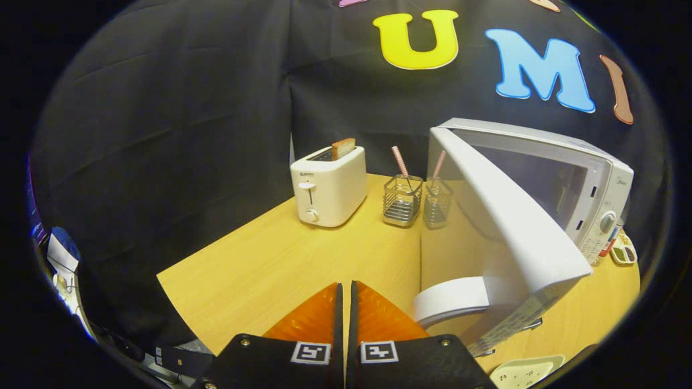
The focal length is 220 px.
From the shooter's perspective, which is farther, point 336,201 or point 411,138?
point 411,138

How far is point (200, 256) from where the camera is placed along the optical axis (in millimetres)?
445

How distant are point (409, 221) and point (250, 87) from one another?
2.566 feet

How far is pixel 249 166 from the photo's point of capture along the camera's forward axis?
0.797 metres

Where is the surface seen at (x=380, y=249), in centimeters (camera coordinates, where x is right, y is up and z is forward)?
(6.7, -12.5, 41.9)

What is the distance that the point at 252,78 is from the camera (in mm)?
695

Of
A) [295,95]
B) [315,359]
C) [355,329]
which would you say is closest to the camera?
[315,359]

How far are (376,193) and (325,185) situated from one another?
9.85 inches

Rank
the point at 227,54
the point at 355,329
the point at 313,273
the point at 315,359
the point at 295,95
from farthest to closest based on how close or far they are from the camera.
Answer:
the point at 295,95
the point at 227,54
the point at 313,273
the point at 355,329
the point at 315,359

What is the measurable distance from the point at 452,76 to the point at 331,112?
0.498 meters

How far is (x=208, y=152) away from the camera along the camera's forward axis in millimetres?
645

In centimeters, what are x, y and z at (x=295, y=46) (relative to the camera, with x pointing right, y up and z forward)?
(-23.1, 77.3, 75.9)

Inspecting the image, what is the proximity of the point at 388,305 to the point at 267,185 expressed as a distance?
864 millimetres

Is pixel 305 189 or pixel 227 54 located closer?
pixel 305 189

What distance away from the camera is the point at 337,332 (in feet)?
0.270

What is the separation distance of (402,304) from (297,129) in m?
0.909

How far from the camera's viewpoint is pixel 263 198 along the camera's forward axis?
88.1 centimetres

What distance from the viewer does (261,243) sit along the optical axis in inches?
19.09

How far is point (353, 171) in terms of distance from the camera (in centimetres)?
52.2

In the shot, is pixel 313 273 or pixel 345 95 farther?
pixel 345 95

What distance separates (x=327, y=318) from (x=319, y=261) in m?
0.326

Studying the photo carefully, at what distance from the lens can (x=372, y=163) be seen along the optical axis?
0.838m

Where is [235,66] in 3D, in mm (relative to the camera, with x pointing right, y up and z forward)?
(-421, 558, 617)
